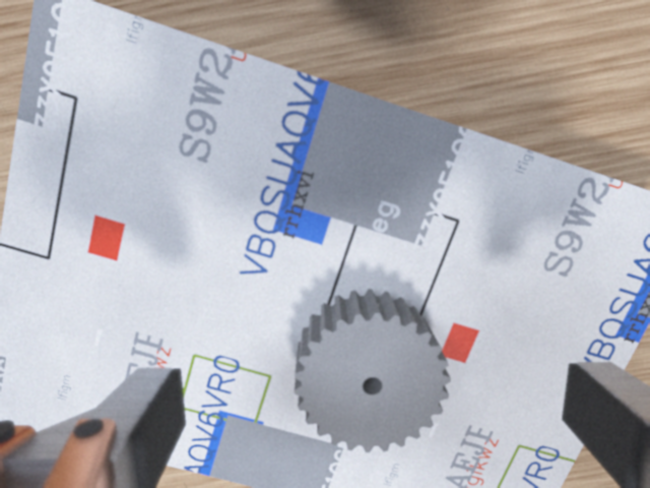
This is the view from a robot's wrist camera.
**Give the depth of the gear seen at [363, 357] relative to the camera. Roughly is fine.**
13 cm

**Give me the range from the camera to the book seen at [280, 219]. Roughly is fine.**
14 cm

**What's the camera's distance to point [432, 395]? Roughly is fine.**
13 cm

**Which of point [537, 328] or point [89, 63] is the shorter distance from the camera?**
Point [89, 63]

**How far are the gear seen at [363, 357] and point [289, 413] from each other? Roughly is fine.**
5 cm

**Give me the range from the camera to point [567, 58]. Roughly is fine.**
16 cm

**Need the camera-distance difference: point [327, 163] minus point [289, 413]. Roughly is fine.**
-2 cm

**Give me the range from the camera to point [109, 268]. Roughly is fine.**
14 cm

